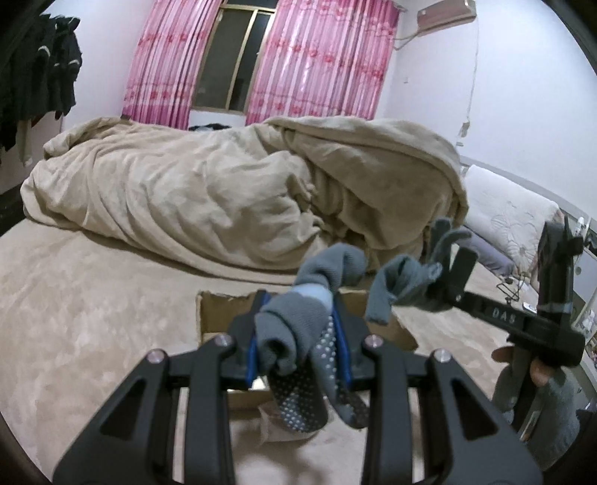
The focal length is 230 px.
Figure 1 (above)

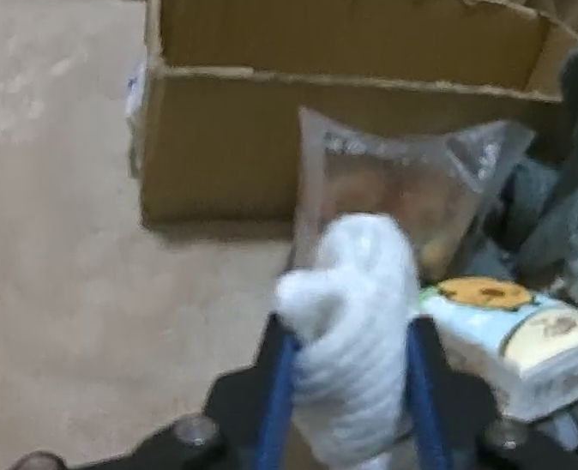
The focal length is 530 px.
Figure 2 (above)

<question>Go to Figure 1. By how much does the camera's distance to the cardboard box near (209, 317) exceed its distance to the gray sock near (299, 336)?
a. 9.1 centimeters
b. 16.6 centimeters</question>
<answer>b. 16.6 centimeters</answer>
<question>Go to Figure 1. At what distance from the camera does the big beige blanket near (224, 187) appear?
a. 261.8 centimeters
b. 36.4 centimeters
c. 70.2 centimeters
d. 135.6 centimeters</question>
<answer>b. 36.4 centimeters</answer>
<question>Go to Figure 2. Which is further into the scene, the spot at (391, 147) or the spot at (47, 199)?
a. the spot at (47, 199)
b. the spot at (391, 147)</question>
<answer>a. the spot at (47, 199)</answer>
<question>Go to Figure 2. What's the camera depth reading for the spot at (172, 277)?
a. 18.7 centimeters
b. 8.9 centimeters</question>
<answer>a. 18.7 centimeters</answer>
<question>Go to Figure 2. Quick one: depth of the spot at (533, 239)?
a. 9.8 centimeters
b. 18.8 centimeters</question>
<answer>b. 18.8 centimeters</answer>
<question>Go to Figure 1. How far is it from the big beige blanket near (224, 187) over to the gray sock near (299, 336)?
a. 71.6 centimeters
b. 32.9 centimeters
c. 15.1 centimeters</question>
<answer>b. 32.9 centimeters</answer>
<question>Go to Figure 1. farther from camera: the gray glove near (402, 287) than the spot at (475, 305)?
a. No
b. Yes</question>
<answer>b. Yes</answer>
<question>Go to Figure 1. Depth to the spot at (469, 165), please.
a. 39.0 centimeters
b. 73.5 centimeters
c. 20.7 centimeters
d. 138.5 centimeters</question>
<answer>d. 138.5 centimeters</answer>
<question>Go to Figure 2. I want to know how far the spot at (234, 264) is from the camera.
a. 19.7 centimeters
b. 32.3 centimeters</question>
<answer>a. 19.7 centimeters</answer>
